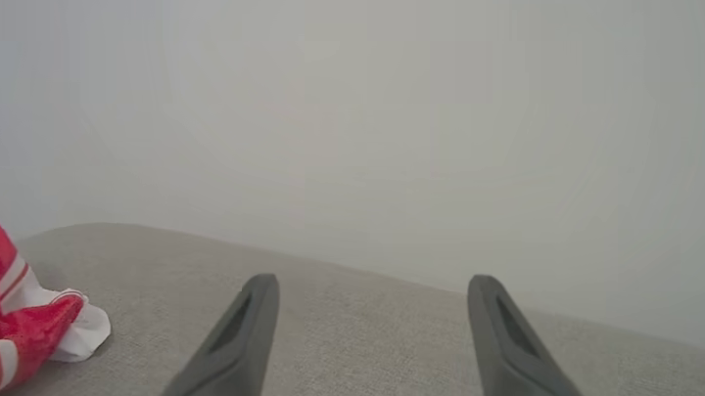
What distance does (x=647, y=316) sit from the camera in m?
0.464

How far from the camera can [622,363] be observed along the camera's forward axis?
0.296 m

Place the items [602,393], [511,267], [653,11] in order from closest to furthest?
[602,393], [653,11], [511,267]

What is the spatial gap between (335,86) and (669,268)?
1.224 feet

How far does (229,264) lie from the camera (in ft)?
1.444

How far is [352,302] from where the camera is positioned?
37.1 centimetres

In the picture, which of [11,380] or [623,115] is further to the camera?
[623,115]

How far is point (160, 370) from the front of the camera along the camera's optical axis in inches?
12.11

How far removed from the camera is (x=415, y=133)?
19.65 inches

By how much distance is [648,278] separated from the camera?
0.451m

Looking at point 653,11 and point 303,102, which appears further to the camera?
point 303,102

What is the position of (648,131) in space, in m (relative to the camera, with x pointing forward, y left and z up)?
(0.407, -0.255, 0.057)

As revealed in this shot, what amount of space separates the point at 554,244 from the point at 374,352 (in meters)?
0.256

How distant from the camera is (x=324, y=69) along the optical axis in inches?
20.31

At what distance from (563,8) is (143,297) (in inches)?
16.61

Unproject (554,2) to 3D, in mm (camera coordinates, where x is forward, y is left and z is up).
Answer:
(402, -170, 165)

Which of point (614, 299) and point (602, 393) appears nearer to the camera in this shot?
point (602, 393)

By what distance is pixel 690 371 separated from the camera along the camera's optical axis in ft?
0.936

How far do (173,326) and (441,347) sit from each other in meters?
0.191

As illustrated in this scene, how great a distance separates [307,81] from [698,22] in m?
0.358

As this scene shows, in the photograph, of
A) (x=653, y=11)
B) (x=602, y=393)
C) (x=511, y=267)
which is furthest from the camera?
(x=511, y=267)

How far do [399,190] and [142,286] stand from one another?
10.66 inches

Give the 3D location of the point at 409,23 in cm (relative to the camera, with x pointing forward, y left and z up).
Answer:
(46.0, -5.4, 16.6)
